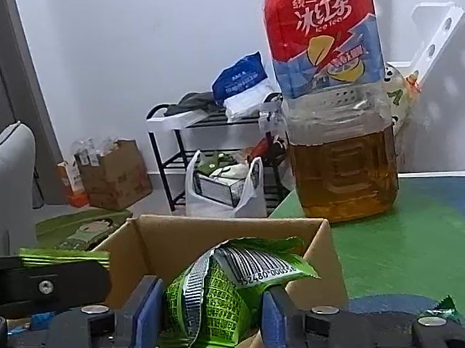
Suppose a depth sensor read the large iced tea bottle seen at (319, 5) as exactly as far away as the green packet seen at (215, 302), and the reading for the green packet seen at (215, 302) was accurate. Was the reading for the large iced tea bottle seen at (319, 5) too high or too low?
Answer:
too low
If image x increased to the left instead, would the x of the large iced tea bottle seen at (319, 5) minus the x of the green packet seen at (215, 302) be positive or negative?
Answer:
negative
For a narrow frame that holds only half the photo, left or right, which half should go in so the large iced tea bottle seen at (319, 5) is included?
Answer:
right
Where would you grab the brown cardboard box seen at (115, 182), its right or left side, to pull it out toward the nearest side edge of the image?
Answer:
left
